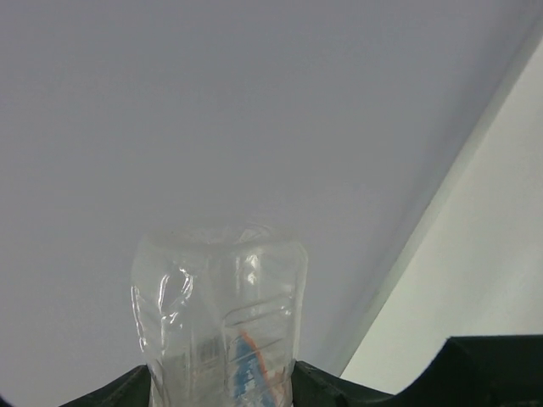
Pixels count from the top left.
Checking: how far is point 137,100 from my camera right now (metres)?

Roughly 0.23 m.

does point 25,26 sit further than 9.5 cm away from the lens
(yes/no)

Yes.

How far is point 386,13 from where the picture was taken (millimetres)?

Roughly 232 mm.

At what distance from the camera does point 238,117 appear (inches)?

Roughly 10 in.

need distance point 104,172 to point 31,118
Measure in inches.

Roughly 2 in.

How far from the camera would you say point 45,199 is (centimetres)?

Roughly 25 cm.

